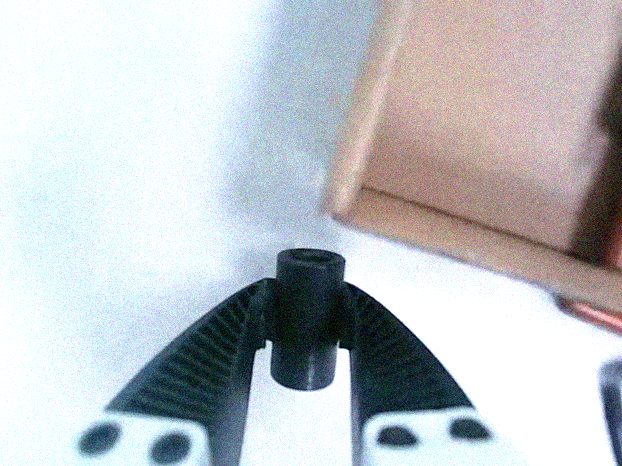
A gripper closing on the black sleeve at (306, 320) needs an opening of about nineteen millimetres.
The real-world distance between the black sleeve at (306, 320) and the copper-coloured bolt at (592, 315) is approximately eighty millimetres.
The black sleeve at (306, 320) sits one hundred twenty millimetres from the camera.
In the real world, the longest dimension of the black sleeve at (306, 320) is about forty-one millimetres.
